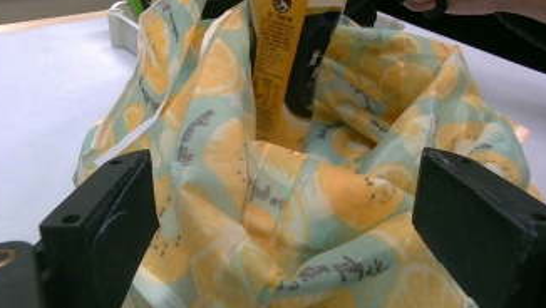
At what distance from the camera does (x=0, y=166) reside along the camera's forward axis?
22.5 centimetres

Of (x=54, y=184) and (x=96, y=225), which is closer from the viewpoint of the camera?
(x=96, y=225)

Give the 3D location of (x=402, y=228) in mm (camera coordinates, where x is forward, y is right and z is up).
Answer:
(133, 46, -27)

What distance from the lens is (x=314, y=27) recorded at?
8.39 inches

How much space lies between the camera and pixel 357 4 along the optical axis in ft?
1.164

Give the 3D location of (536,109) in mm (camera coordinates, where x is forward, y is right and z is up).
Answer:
(437, 304, 52)

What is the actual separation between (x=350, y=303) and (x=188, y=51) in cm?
15.7

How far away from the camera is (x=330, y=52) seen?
292 mm

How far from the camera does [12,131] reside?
25.2 centimetres

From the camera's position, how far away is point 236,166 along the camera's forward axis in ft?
0.442

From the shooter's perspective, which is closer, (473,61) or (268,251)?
(268,251)

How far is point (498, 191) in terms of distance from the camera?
77mm

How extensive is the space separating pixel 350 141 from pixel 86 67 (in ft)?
0.842

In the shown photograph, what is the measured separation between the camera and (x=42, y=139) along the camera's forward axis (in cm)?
25.1

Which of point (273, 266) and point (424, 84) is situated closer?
point (273, 266)

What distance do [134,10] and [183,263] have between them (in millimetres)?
330

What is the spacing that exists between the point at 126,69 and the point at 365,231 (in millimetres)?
298

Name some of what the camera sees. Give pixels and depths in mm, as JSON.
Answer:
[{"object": "bottle", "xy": [295, 22], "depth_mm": 209}]
